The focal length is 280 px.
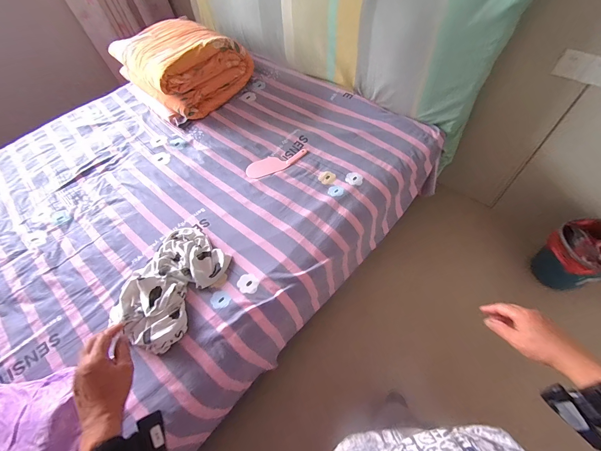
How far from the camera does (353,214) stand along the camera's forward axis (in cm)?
104.2

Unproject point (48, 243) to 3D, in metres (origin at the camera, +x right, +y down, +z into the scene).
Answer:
(-0.939, 0.066, 1.044)

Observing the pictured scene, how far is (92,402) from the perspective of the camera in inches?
14.37

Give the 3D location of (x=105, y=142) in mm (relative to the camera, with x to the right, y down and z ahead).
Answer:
(-928, -394, 1331)

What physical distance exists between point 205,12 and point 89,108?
84.7 cm

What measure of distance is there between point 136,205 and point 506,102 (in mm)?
1682

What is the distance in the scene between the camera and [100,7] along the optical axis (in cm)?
179.0

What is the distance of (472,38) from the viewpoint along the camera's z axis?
0.934m

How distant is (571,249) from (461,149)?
27.33 inches

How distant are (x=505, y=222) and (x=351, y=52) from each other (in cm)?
125.9

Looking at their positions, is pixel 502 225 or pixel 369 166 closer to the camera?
pixel 369 166

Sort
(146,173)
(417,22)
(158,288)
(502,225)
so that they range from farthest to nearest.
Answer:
(502,225), (146,173), (417,22), (158,288)

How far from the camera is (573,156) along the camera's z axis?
3.955 ft

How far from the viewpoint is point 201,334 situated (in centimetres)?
83.5

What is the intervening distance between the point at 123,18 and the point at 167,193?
5.218ft

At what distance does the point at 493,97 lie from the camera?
1.303m

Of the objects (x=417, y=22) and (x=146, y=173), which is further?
(x=146, y=173)

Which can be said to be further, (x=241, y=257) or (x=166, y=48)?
(x=166, y=48)

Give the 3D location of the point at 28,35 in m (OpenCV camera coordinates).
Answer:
(-1.770, -1.234, 1.818)

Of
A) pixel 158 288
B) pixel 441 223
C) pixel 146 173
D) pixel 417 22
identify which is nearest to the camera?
pixel 158 288

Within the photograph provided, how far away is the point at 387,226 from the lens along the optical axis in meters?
1.264

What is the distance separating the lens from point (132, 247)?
103.0cm

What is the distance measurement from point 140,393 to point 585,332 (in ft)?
6.829
